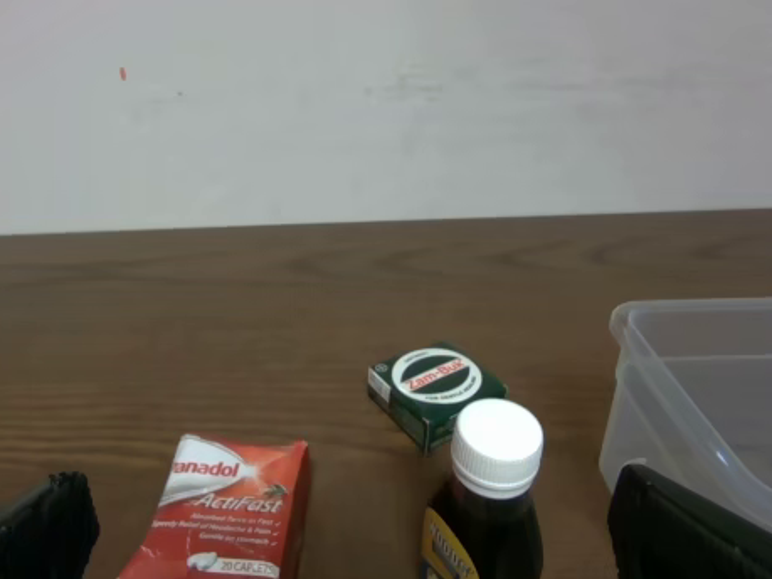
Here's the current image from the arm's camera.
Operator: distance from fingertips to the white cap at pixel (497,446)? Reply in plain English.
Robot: Measured from the fingertips, the white cap at pixel (497,446) is 10.2 centimeters away.
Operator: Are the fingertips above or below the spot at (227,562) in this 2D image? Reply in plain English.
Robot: In the 2D image, the fingertips are above the spot at (227,562).
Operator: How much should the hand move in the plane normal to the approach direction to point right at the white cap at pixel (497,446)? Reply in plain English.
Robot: To line the gripper up with the white cap at pixel (497,446) in its own frame, it should move 5.3 centimeters to the right and 5.0 centimeters down.
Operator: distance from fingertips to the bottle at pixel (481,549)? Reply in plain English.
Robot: Measured from the fingertips, the bottle at pixel (481,549) is 12.8 centimeters away.
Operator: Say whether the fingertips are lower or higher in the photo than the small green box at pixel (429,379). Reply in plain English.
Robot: In the photo, the fingertips appear lower than the small green box at pixel (429,379).
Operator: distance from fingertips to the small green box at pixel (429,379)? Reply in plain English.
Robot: Measured from the fingertips, the small green box at pixel (429,379) is 25.7 centimeters away.
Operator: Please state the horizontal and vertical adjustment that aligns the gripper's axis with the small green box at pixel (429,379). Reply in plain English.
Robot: To center the small green box at pixel (429,379) on the tool axis, the gripper moves 5.7 centimeters to the right and 12.2 centimeters down.
